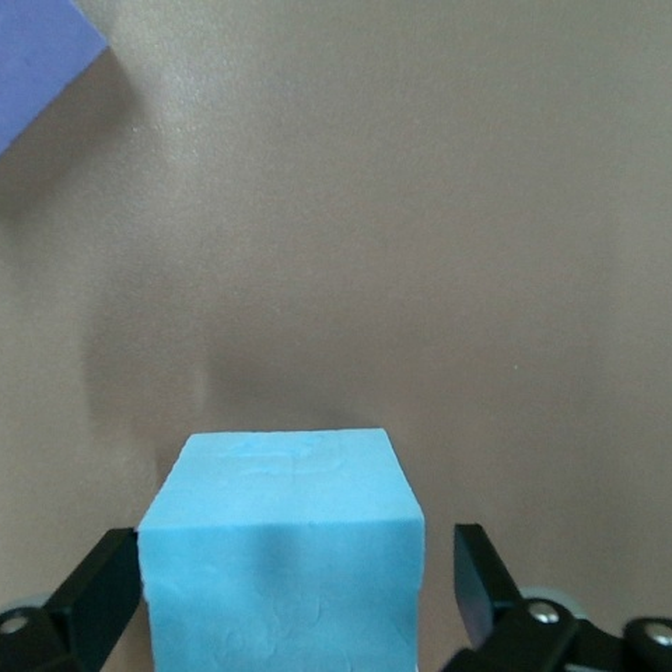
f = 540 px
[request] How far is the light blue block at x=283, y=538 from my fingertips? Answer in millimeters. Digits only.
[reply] 55
